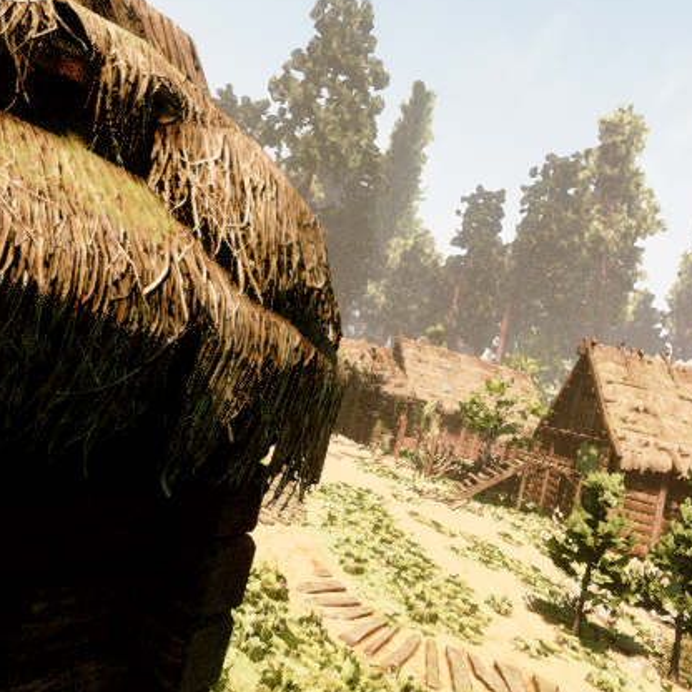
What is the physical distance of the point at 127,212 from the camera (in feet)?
5.06

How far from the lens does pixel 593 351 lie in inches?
965

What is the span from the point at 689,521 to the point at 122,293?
14.3 meters

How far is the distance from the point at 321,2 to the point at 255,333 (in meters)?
86.1

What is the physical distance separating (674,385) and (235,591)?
83.4 feet

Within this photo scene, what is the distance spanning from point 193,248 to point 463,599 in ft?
41.4

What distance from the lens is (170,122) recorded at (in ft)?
5.98

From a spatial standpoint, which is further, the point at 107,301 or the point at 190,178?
the point at 190,178

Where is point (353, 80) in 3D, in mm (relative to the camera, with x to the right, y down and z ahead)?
(788, -36114, 70611)

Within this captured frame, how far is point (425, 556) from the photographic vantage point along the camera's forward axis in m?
14.1

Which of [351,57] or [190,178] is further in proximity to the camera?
[351,57]

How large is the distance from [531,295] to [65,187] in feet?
269

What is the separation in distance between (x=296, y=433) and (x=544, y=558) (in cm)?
1838

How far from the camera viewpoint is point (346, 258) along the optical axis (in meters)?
75.9

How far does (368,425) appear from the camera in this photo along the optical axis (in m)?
32.2

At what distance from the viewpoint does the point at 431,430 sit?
89.9ft

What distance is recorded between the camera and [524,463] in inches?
870

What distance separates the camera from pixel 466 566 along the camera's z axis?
14641 mm

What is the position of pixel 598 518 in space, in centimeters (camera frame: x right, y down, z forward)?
(565, 385, 1265)

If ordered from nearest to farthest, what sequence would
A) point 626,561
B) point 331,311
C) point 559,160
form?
point 331,311
point 626,561
point 559,160

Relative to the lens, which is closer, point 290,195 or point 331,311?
point 290,195

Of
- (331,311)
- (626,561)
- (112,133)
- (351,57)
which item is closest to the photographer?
(112,133)

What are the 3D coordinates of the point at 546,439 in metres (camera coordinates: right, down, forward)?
(10.03, 4.67, 27.94)
